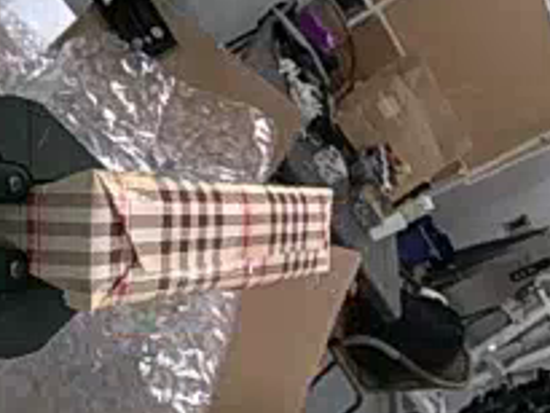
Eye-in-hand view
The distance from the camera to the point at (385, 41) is 3.66 metres.
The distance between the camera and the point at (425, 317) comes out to 1.97 metres.
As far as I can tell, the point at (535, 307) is 3.43 metres from the camera.
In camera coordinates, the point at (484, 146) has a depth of 3.75 metres.
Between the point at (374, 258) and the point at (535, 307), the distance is 2.36 metres.
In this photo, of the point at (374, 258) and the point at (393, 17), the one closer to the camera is the point at (374, 258).
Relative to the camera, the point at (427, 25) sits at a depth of 3.56 metres.
